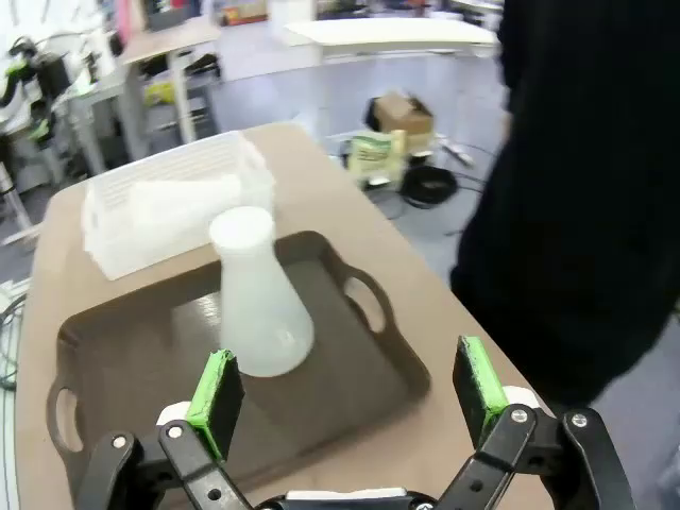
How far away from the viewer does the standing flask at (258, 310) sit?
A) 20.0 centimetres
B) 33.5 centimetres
B
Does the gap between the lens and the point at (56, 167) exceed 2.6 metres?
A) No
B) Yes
A
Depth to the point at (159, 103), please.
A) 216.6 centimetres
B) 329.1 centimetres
B
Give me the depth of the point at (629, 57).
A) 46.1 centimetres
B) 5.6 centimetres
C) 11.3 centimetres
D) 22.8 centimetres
D
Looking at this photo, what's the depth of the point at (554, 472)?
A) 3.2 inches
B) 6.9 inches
A
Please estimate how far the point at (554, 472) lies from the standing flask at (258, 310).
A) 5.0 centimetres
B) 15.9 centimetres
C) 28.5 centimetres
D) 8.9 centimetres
C
